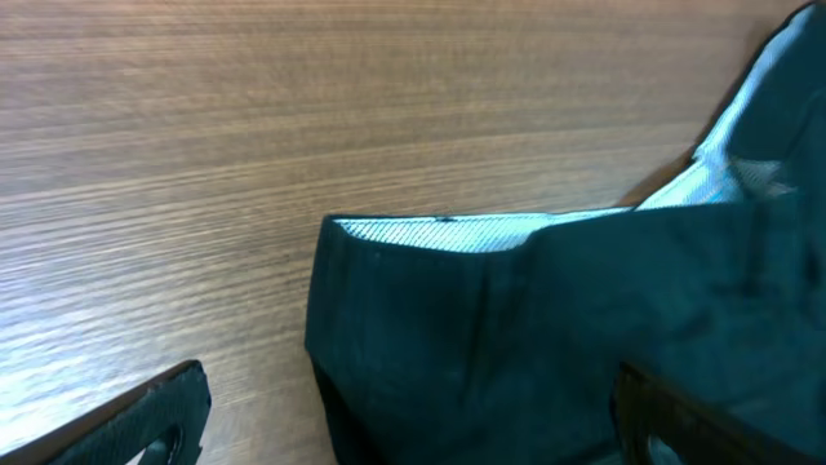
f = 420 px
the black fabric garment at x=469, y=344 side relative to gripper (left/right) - right
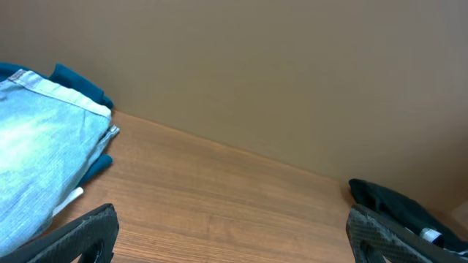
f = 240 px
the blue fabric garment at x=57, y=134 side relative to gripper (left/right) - left
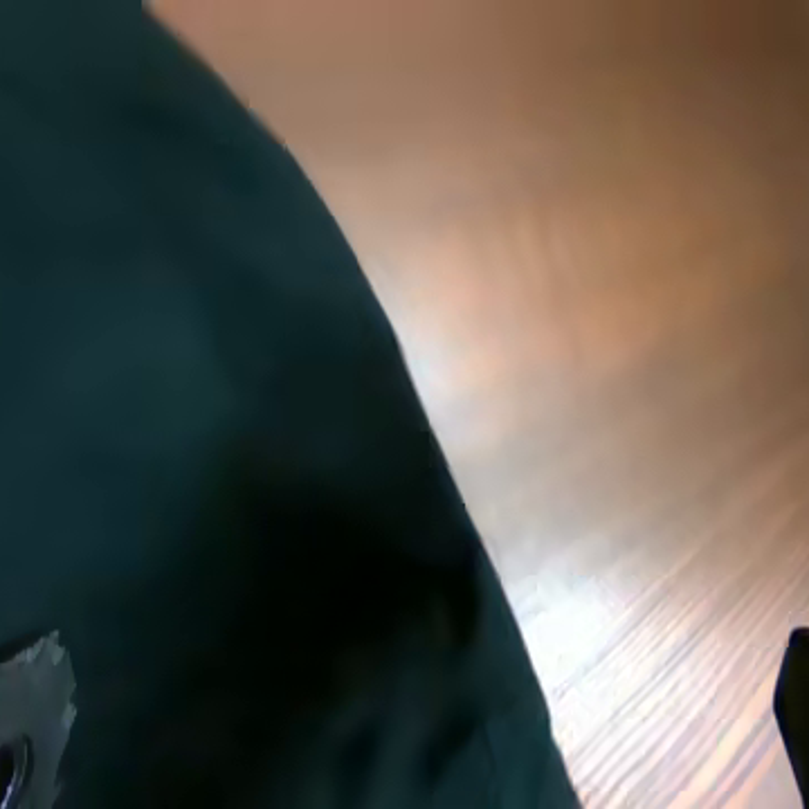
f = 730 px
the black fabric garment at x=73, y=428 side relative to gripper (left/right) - left
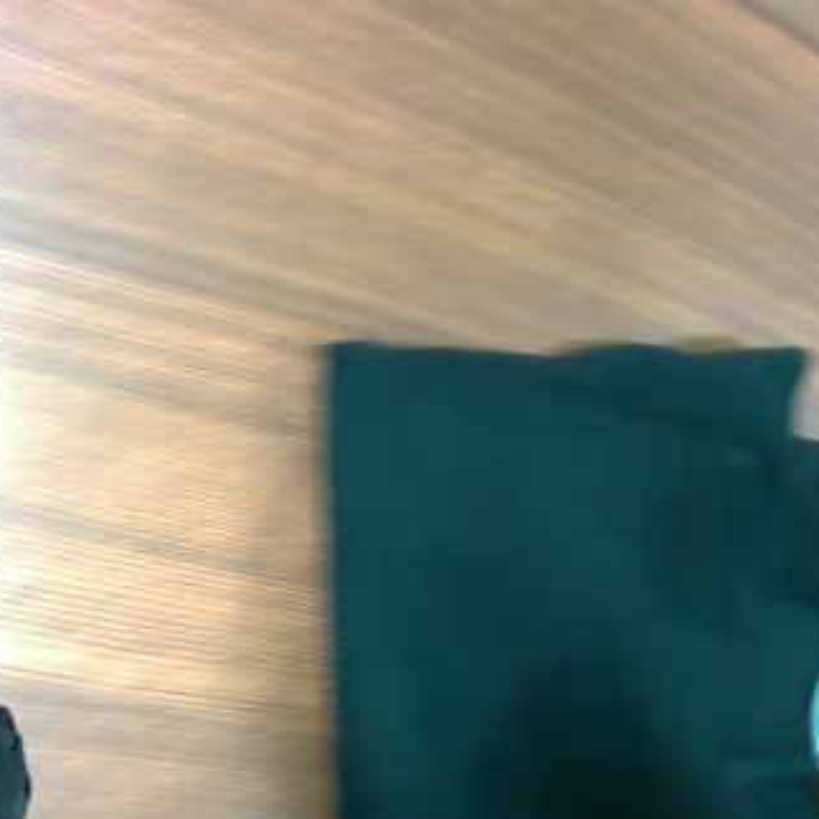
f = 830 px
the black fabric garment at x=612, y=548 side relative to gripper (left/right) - right
